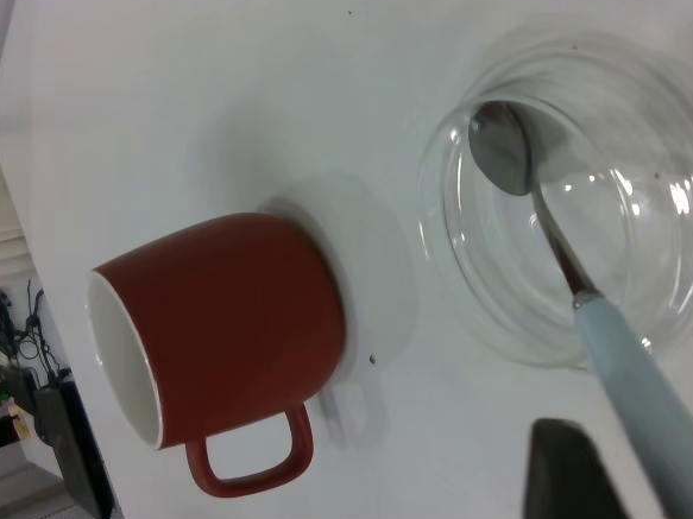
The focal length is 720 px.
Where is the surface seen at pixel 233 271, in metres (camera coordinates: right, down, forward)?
(-0.045, 0.005, 0.285)

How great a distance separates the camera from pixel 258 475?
1.076ft

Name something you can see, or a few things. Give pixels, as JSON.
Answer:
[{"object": "clear cup lid", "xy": [579, 208]}, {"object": "blue spoon", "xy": [636, 380]}]

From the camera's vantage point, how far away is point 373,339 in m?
0.299

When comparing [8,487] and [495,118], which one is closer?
[495,118]

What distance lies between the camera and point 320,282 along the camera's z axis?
0.301 meters

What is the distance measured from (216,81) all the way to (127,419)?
0.528ft

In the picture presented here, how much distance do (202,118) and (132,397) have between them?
0.144m

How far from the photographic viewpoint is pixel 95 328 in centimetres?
32.2

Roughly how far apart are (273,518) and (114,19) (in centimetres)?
31.8

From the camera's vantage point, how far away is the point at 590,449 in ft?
0.361

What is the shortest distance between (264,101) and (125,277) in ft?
0.321

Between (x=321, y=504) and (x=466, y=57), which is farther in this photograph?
(x=321, y=504)

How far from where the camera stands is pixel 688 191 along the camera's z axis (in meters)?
0.171

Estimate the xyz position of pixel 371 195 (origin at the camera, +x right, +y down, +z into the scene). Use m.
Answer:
(0.009, -0.024, 0.272)

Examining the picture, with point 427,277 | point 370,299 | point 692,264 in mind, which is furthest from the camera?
point 370,299

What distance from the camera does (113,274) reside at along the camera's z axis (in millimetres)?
280

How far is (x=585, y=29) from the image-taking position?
0.181 meters
